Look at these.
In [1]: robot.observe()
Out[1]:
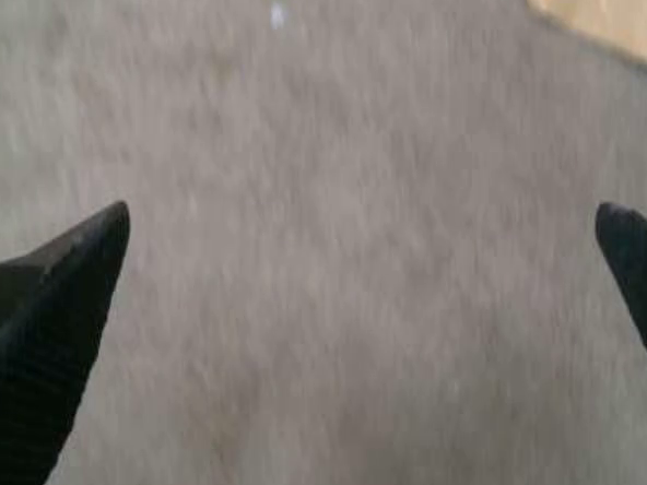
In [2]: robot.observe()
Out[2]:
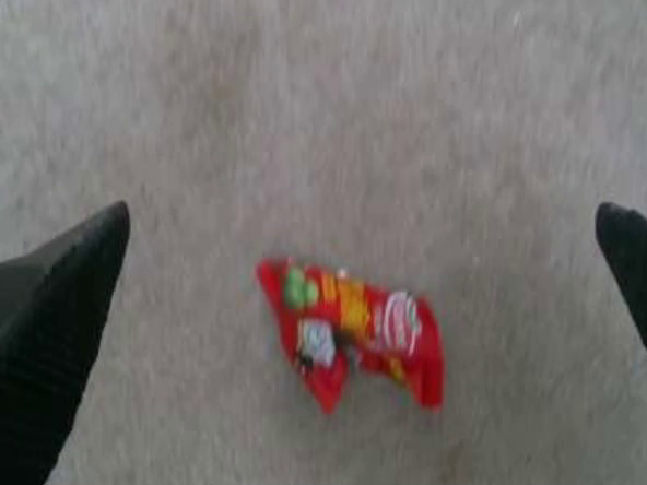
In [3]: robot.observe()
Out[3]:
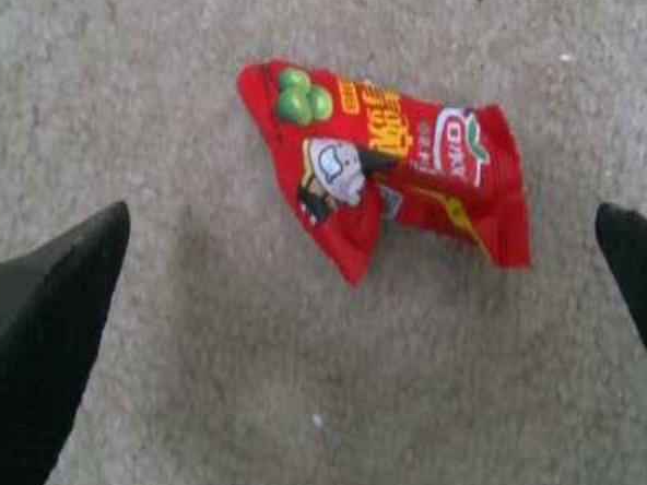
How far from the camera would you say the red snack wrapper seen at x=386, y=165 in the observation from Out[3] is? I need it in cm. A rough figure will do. Somewhere near 13 centimeters.
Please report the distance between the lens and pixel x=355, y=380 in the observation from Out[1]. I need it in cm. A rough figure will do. Roughly 29 centimeters from the viewpoint.
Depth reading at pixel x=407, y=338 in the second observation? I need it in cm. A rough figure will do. Its depth is about 20 centimeters.
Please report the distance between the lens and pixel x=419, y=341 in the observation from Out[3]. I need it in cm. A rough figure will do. I'd say 15 centimeters.
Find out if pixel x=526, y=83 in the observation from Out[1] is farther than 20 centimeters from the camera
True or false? true
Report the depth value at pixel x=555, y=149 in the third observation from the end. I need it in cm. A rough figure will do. Depth: 34 centimeters.
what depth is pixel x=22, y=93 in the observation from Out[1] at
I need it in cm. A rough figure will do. Looks like 33 centimeters.
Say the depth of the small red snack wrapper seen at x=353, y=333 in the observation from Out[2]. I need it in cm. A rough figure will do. The small red snack wrapper seen at x=353, y=333 in the observation from Out[2] sits about 20 centimeters away.
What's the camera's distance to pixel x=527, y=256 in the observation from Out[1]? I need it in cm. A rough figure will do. 32 centimeters.
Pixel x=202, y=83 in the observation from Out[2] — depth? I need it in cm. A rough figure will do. The camera is 21 centimeters from pixel x=202, y=83 in the observation from Out[2].
